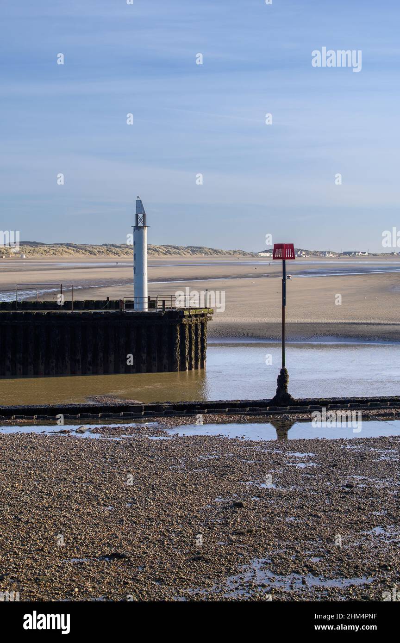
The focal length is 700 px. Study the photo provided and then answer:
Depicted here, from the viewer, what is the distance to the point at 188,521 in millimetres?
11828

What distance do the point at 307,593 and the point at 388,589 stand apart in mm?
1122

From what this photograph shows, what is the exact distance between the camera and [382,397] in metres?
22.3

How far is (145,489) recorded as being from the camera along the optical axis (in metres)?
13.6

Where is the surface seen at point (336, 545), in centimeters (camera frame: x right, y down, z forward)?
(212, 348, 1091)

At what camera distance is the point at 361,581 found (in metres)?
9.74

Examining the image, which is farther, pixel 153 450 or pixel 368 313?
pixel 368 313

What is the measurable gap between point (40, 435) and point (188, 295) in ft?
142

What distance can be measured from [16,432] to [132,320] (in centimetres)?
1246

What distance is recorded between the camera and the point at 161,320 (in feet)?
102

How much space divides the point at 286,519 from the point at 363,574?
7.17ft

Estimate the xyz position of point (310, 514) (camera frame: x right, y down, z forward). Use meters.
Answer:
(1.92, 3.36, 12.21)

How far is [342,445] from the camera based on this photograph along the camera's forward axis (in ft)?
56.9

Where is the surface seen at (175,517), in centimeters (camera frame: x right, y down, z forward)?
(-42, 335, 1198)

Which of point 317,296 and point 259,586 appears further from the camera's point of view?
point 317,296

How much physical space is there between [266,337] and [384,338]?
6.37 m

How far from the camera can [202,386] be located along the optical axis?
88.0ft

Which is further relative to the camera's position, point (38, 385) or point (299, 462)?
point (38, 385)

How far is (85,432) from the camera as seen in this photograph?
18828 millimetres

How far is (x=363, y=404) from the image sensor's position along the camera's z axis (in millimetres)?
21672

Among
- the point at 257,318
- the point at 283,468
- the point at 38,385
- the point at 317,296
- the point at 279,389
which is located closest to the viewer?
the point at 283,468

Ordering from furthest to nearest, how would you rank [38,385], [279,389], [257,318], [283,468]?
[257,318], [38,385], [279,389], [283,468]

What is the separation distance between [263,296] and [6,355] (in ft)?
111
